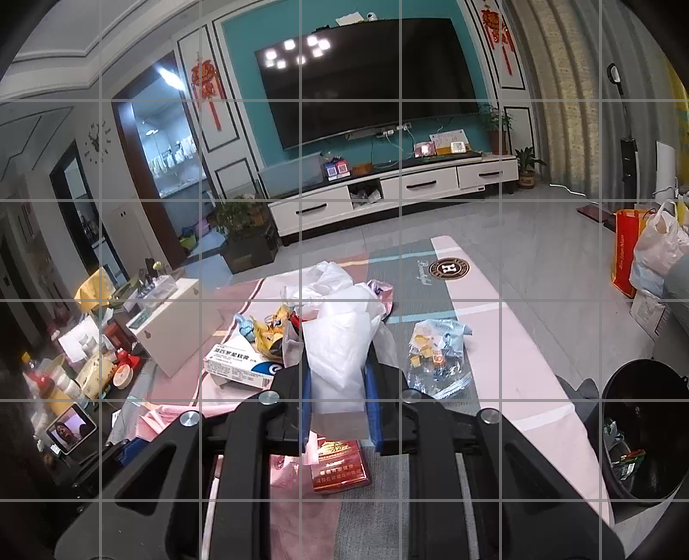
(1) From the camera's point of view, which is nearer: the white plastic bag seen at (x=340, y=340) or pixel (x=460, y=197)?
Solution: The white plastic bag seen at (x=340, y=340)
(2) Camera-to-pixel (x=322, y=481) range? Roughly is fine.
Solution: 0.2 m
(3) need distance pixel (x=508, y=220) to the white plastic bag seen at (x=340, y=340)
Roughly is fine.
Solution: 1.8 m
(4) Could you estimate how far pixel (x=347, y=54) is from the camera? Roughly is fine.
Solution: 1.5 m
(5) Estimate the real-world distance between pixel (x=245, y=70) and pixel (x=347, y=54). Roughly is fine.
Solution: 0.8 m
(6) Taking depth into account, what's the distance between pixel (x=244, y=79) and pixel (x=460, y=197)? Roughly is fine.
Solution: 2.0 m
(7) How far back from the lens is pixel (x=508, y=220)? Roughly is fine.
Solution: 1.5 m
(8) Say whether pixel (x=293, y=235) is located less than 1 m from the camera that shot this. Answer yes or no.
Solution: No
